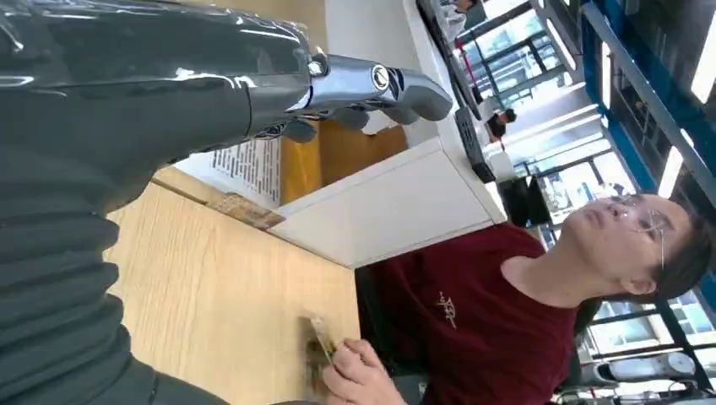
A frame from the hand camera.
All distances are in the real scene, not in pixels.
A straight line from the spot at pixel <426, 310> to the spot at pixel <555, 349> would be 19.8 centimeters long.
A straight line from the spot at pixel <425, 313> to the spot at pixel <551, 289> would be 20.0 centimeters long.
A straight line from the spot at pixel <501, 364> to the spot at pixel <121, 250> would be 51.5 centimeters long.
Seen from the camera, the spot at pixel <425, 313> lies at a depth of 60.5 centimeters.
